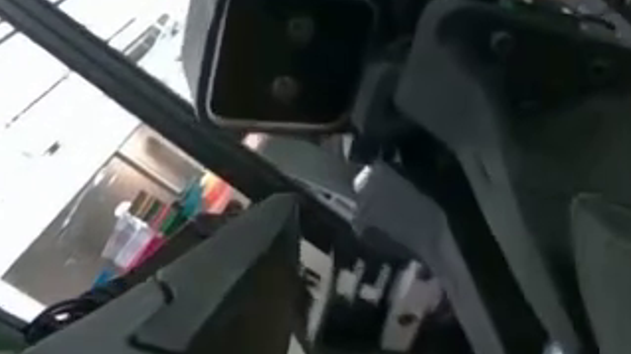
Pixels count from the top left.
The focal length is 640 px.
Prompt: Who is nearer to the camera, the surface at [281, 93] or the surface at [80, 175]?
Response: The surface at [281, 93].

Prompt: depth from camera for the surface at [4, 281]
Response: 403.8 centimetres.

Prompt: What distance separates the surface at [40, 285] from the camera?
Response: 401.8 centimetres.

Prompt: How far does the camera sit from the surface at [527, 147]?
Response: 13.3 centimetres.

